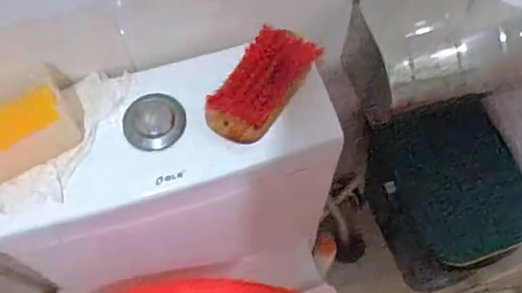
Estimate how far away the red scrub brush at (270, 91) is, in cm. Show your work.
Edges: (298, 35), (220, 135)
Real size parallel to the image plane ≈ 12.0 cm
Apparent size = √((298 − 220)² + (135 − 35)²) = 127 px
Focal length ≈ 540 px
Depth = focal length × real size / apparent size = 540 × 12.0 / 127 = 51.0 cm
